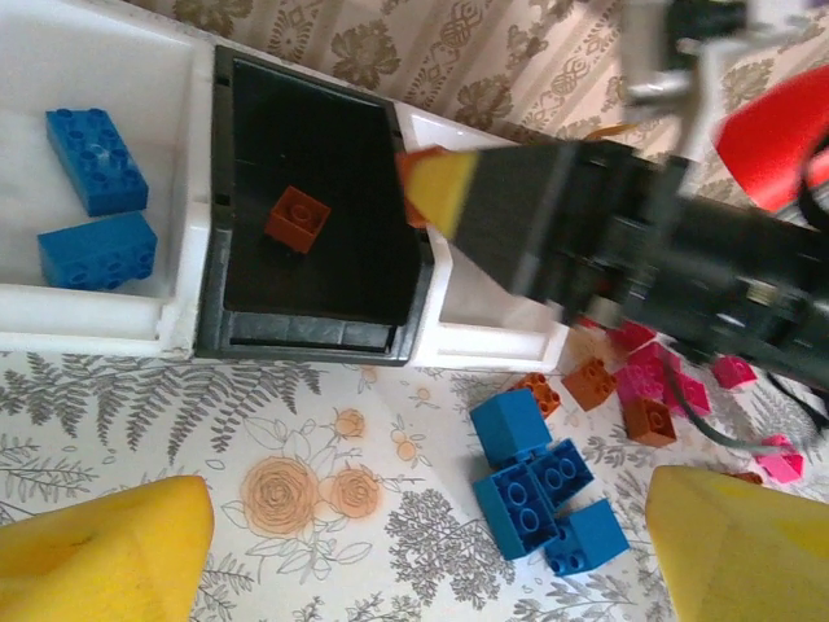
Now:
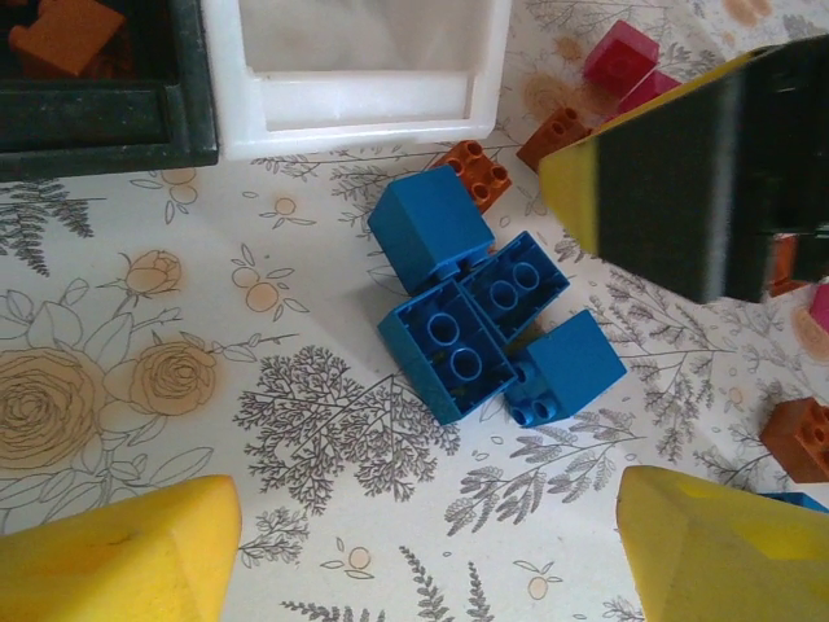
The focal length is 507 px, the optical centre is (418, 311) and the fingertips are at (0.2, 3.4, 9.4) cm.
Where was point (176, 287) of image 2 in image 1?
[360, 434]
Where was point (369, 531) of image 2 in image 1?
out of view
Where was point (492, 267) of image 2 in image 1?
[548, 458]
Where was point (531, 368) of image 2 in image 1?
[569, 531]
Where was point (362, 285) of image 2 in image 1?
[463, 454]
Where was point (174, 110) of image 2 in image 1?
[396, 337]
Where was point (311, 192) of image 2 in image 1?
[438, 387]
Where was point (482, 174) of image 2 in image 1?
[544, 395]
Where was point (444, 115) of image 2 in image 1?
[529, 357]
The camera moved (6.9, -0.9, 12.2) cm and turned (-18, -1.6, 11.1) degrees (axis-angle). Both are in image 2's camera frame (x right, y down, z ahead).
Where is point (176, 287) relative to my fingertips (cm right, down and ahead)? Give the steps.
Same point in image 1: (360, 434)
Lens distortion: small
Without the rotation = (360, 434) rotated by (18, 1.6, -11.1) degrees = (385, 280)
Shift in x = 385 − 176 = 209 px
Pixels from centre = 385 − 418 = -33 px
Depth = (focal length × move right − pixels from centre × move ahead) ÷ shift = (507 × 6.9 − (-33) × 12.2) ÷ 209 = (3498.3 − (-402.6)) ÷ 209 = 3900.9 ÷ 209 = 18.7 cm
Right of the camera = (x − centre x) × depth ÷ focal length = (176 − 418) × 18.7 ÷ 507 = -8.9 cm
Down from the camera = (y − centre y) × depth ÷ focal length = (287 − 311) × 18.7 ÷ 507 = -0.9 cm
Offset = (right, down, depth) − fingertips = (-8.9, -0.9, 18.7) − (0.2, 3.4, 9.4) = (-9.1, -4.3, 9.3) cm
Would the fingertips close on that exact spot? no
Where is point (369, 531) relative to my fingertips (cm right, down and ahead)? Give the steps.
Same point in image 1: out of view, so can't triangulate
Estimated depth ≈ 18.0 cm
Right of the camera = (x − centre x) × depth ÷ focal length = (369 − 418) × 18.0 ÷ 507 = -1.7 cm
Down from the camera = (y − centre y) × depth ÷ focal length = (531 − 311) × 18.0 ÷ 507 = 7.8 cm
Offset = (right, down, depth) − fingertips = (-1.7, 7.8, 18.0) − (0.2, 3.4, 9.4) = (-1.9, 4.4, 8.6) cm
Would the fingertips close on that exact spot? no
